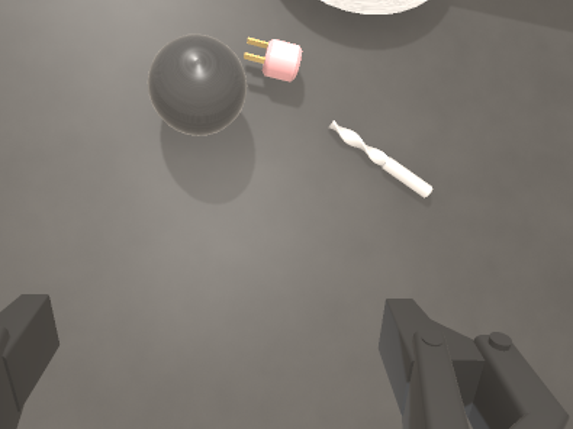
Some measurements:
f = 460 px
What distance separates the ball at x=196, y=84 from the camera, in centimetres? 27.9 cm.
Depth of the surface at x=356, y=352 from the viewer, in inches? 13.1 in.
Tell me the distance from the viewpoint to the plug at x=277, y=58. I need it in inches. 13.1 in.
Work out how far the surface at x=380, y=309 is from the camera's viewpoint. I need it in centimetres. 34.2 cm.
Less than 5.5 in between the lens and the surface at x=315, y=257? No.
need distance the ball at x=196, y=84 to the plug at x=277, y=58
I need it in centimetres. 8.1 cm.
